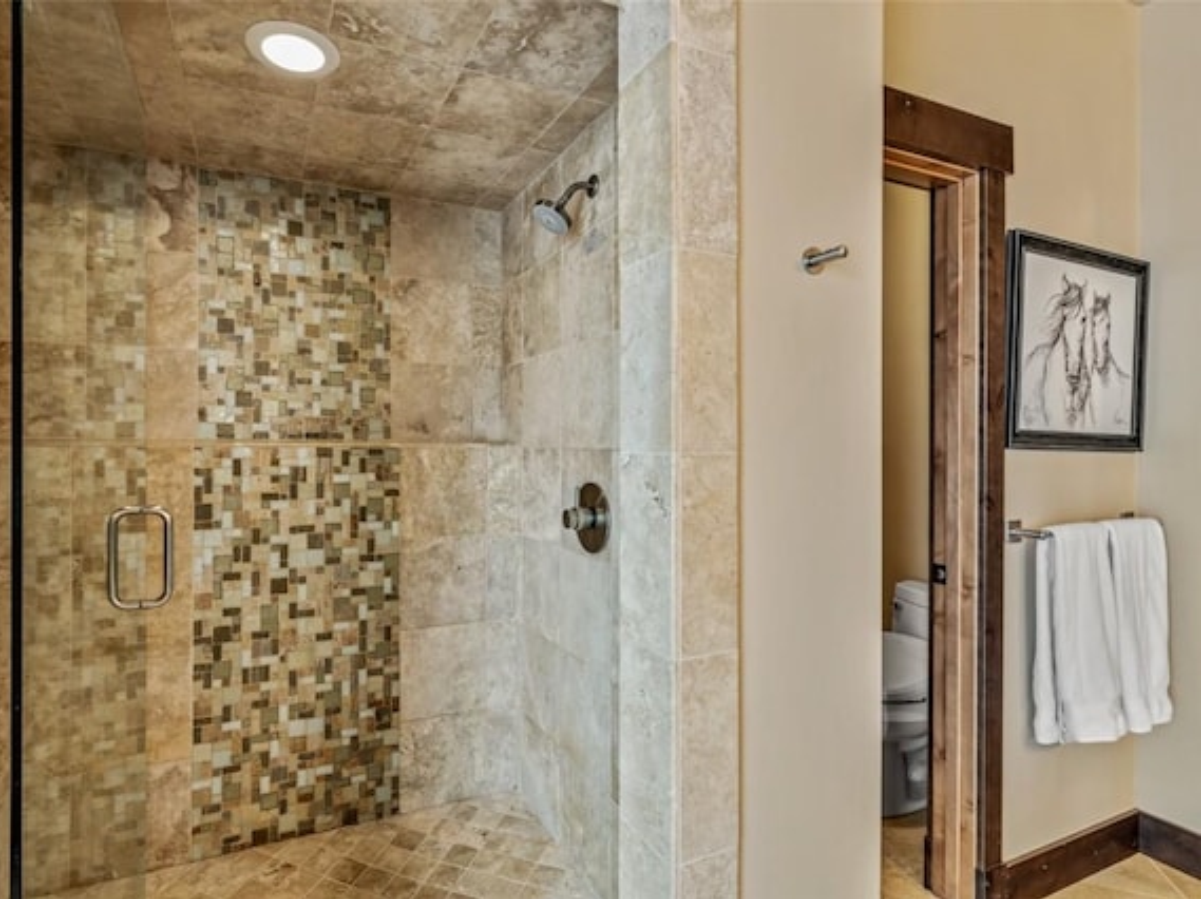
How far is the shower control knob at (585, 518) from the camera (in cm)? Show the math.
Opposite edges: (588, 481), (588, 553)
Actual size ~ 21.3 cm
Size in the image = 553 - 481 = 72 px
Focal length ~ 670 px
Distance from the camera = focal length * actual size / size in the image = 670 * 21.3 / 72 = 198.2 cm
